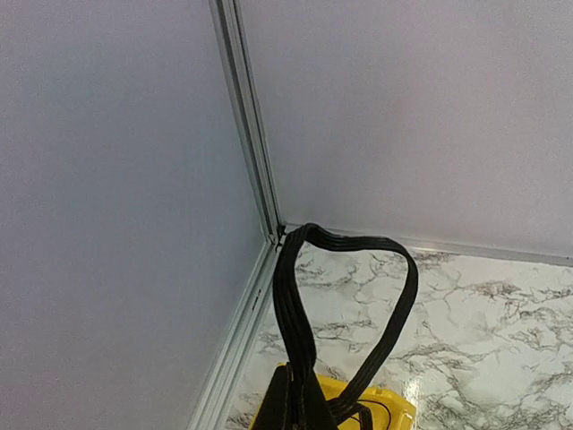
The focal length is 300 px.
Out of the point at (381, 176) and the point at (448, 403), the one further from the camera is the point at (381, 176).
Depth comparison of the point at (318, 306) and the point at (140, 212): the farther is the point at (318, 306).
Along the camera's viewing axis, the point at (459, 80) is 327 mm out.
